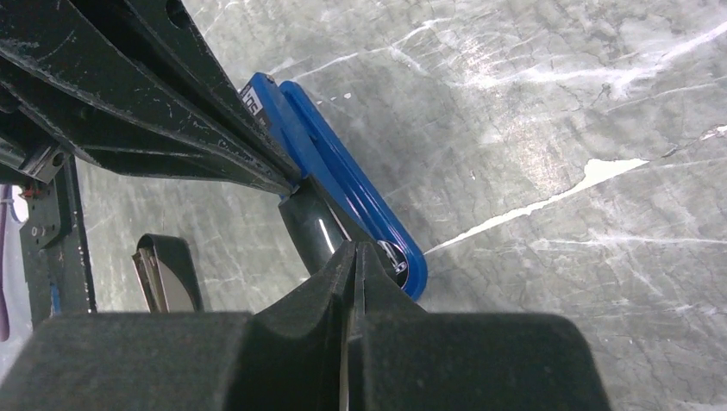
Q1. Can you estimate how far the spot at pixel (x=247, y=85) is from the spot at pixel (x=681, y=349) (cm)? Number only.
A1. 23.4

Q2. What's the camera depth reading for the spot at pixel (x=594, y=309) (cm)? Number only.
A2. 15.0

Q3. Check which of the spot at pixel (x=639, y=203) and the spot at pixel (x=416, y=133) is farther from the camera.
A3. spot at pixel (x=416, y=133)

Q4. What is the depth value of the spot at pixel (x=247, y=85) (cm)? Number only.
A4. 21.3

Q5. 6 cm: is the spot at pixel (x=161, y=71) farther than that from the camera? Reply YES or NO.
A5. YES.

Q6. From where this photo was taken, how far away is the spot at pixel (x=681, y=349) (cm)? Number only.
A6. 13.5

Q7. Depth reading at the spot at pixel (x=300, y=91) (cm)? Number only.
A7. 22.5

